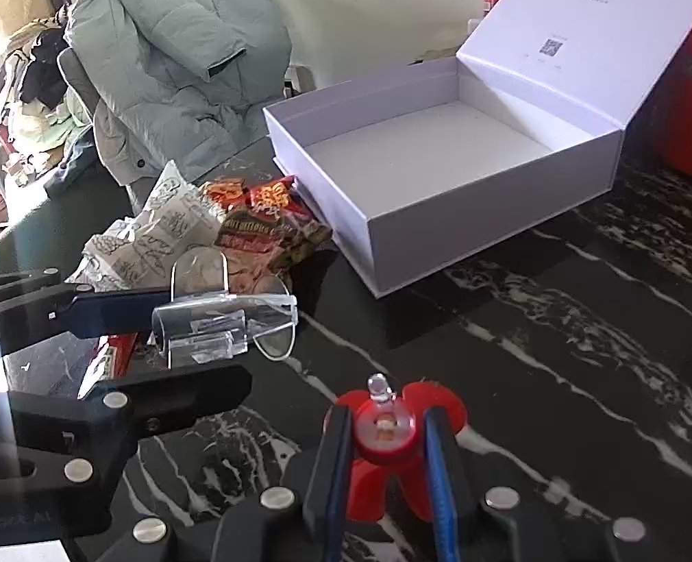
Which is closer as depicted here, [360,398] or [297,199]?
[360,398]

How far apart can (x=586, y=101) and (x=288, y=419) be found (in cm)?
32.6

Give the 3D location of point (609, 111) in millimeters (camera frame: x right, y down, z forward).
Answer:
(204, -139, 267)

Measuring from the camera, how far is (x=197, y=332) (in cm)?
15.9

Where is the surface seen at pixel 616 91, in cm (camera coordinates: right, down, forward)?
(21.2, -15.8, 26.3)

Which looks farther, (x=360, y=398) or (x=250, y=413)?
(x=250, y=413)

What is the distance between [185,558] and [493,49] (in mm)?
460

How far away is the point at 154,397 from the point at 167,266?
0.529 ft

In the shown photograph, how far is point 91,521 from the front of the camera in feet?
0.24

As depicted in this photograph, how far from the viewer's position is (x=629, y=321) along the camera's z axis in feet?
0.69

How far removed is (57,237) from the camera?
89.8 centimetres

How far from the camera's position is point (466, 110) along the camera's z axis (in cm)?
42.0

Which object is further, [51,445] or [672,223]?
[672,223]

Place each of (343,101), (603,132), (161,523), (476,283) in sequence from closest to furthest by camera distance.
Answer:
(161,523) < (476,283) < (603,132) < (343,101)

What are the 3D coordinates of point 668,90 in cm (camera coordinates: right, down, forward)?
(28.1, -18.0, 26.6)

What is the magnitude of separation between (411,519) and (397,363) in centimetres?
8.5

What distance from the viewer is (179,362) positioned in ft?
0.51

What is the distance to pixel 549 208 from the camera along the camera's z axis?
0.28 meters

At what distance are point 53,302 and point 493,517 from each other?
0.559 ft

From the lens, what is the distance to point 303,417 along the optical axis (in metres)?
0.21

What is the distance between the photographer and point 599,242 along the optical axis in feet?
0.85

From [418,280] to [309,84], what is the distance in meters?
0.88

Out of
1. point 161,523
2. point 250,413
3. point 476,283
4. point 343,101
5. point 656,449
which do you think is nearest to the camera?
point 161,523
